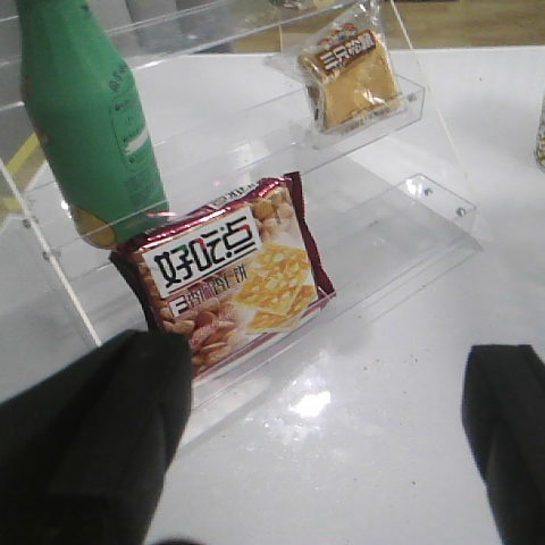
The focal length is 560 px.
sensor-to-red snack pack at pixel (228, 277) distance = 15.6 inches
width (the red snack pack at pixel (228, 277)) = 5.5 inches
